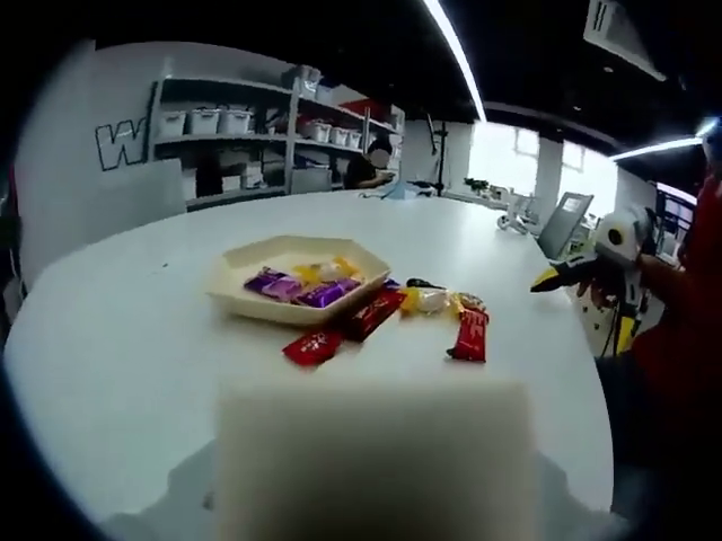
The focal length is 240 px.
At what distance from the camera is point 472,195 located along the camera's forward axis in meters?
3.136

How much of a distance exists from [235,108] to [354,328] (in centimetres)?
302.5

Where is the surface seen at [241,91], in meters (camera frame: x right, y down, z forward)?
(-1.220, -1.781, 1.611)

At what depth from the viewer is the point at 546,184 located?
3.829 meters

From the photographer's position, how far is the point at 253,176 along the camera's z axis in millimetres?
2210

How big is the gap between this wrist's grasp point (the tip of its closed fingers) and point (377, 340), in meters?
0.079

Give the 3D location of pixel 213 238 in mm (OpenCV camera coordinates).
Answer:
(-339, -74, 453)

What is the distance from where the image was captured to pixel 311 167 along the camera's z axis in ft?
10.369

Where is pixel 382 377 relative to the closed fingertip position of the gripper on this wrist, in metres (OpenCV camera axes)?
(0.016, 0.027, 0.039)

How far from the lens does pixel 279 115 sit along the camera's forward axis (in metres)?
2.402

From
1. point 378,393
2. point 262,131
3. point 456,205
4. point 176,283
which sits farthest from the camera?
point 262,131

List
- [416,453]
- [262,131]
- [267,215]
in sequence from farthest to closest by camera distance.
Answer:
1. [262,131]
2. [267,215]
3. [416,453]

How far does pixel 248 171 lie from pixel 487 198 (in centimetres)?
308.7

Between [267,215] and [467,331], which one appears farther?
[267,215]

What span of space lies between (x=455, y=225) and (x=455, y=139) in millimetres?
5188

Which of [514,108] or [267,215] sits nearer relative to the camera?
[267,215]

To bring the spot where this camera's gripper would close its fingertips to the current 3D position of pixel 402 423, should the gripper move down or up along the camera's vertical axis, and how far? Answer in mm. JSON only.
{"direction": "down", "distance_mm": 44}

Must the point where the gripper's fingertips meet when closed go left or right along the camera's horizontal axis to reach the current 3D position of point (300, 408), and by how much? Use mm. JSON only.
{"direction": "left", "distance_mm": 39}

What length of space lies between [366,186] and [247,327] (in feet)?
6.696

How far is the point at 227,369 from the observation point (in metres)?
0.151

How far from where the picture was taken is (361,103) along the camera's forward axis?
3.573 metres

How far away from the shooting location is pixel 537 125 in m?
3.454

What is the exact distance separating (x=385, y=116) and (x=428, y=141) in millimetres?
1145

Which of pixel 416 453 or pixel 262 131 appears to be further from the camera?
pixel 262 131

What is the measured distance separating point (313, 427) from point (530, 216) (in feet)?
16.418

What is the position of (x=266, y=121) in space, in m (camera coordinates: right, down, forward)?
(-1.230, -1.880, 2.356)

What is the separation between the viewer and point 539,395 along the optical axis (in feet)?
0.437
